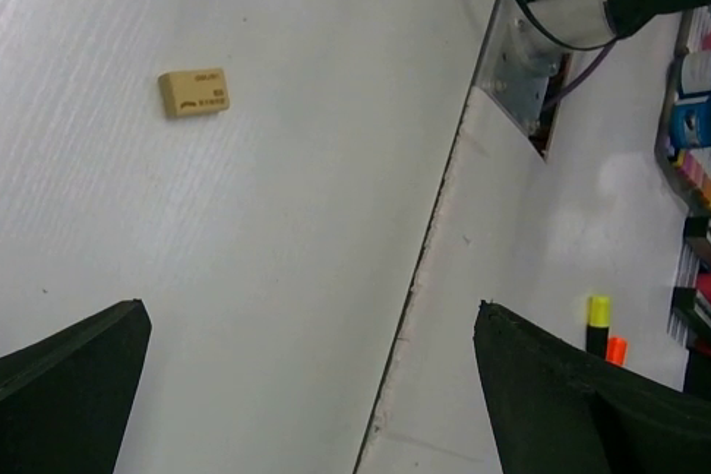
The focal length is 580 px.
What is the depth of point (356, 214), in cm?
39.1
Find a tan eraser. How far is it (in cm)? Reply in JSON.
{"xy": [187, 91], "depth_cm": 29.5}
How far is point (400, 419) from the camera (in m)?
0.421
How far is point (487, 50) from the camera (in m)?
0.483
